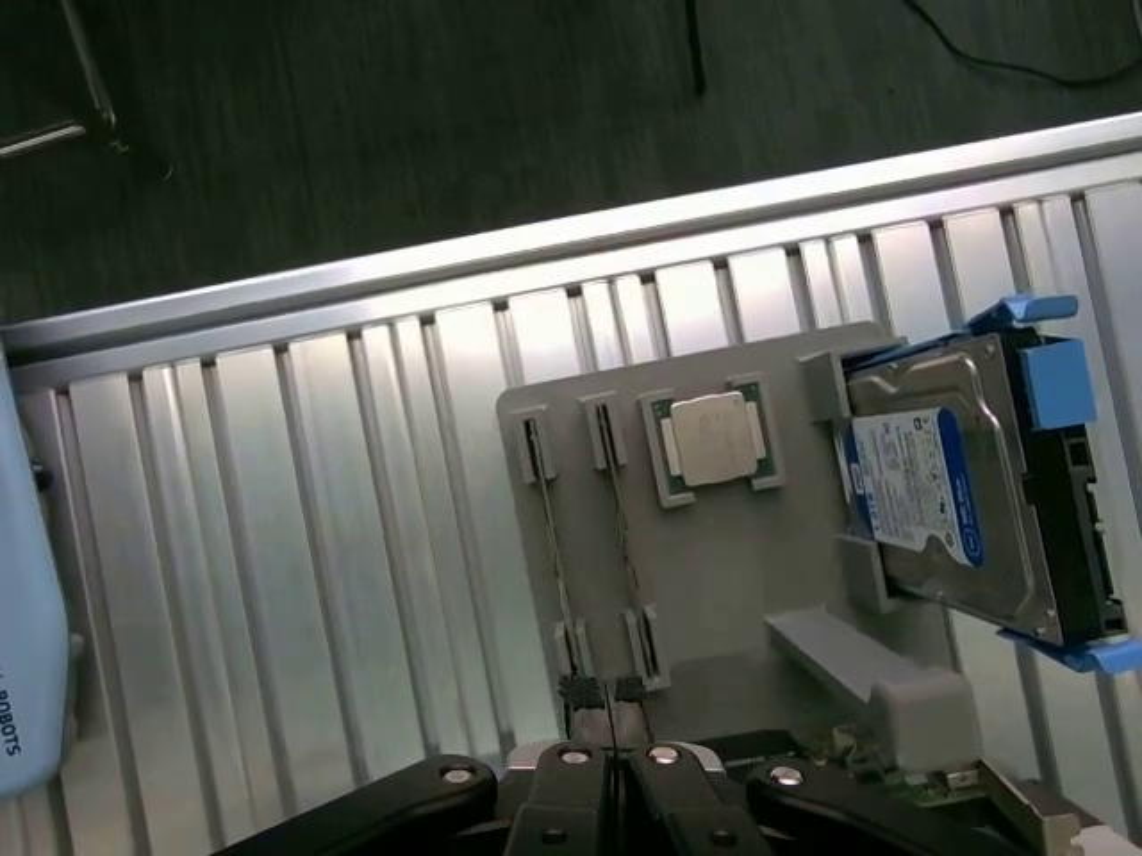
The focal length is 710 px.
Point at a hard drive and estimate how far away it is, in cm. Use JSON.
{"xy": [969, 477], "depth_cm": 24.6}
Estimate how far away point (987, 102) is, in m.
1.246
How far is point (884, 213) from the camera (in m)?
0.377
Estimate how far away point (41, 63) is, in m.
1.011
